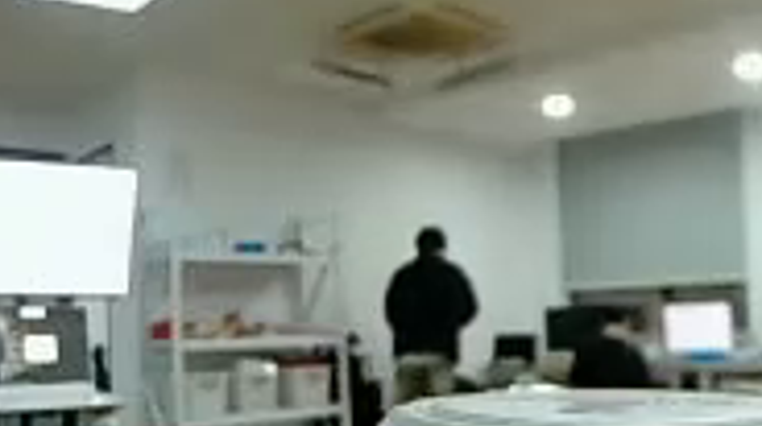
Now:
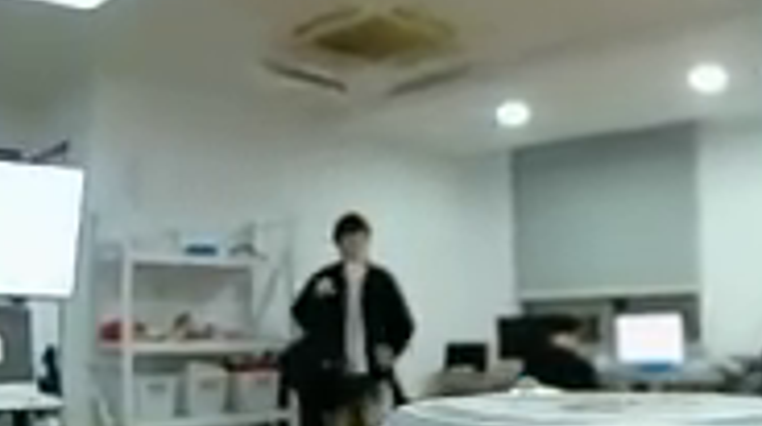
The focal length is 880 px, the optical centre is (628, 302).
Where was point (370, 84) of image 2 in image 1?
[416, 79]
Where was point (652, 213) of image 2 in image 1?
[698, 202]
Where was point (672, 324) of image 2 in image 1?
[720, 313]
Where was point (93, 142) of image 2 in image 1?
[139, 143]
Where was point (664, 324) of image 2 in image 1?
[712, 313]
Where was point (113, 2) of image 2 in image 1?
[157, 4]
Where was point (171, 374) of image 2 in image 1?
[222, 370]
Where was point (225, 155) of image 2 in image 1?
[272, 153]
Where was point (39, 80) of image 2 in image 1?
[83, 83]
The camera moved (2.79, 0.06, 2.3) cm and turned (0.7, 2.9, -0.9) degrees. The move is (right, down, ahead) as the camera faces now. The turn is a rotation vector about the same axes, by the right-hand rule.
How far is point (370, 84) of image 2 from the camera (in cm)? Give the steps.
In image 1: (416, 79)
Lens distortion: too large to triangulate
Estimated depth ≈ 508.5 cm
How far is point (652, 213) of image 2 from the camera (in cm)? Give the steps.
In image 1: (698, 202)
Lens distortion: small
Without the rotation = (698, 202) rotated by (-0.7, -2.9, 0.9) degrees = (655, 214)
Parallax in x = 655 − 652 = 3 px, too small to triangulate
Estimated depth ≈ 593.6 cm
